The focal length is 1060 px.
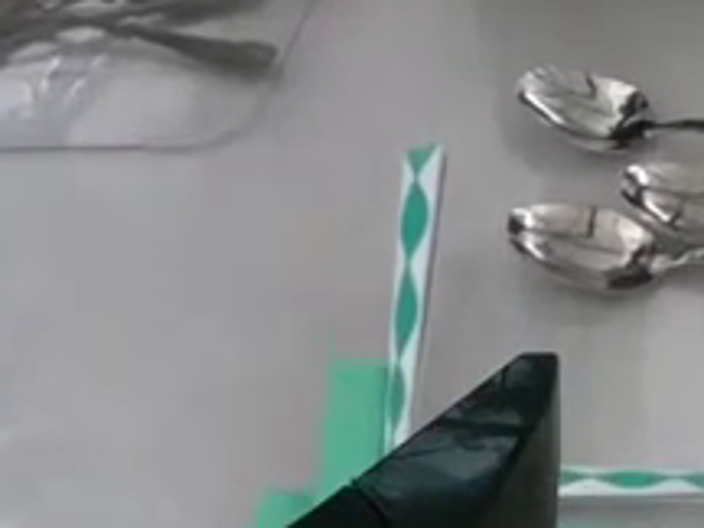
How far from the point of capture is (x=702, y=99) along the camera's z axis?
41.6 centimetres

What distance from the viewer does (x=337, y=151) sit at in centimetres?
44.9

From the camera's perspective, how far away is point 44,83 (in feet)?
1.749

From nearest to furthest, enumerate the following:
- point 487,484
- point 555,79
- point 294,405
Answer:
point 487,484 → point 294,405 → point 555,79

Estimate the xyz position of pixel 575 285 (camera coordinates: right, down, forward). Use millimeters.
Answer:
(78, 7, 362)

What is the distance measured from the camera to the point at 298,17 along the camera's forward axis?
52.5 cm

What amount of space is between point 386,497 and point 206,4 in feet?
1.641

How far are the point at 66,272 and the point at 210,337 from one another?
0.075 metres

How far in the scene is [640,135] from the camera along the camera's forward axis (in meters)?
0.403

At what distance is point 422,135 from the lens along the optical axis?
0.442 m

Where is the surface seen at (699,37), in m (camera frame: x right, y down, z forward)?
(0.152, -0.100, 0.444)

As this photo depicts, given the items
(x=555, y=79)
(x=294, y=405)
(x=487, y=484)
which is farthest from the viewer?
(x=555, y=79)

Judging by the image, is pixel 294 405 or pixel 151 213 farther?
pixel 151 213

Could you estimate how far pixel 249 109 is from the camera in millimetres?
484

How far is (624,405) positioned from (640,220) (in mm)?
73

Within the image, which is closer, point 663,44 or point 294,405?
point 294,405

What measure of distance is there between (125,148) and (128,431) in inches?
6.08

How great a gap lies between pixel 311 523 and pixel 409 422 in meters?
0.248

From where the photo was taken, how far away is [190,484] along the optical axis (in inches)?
13.87

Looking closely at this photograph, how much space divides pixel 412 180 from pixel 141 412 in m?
0.118

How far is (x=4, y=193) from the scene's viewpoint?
0.483 metres

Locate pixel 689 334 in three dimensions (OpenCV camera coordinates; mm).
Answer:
(111, 24, 337)
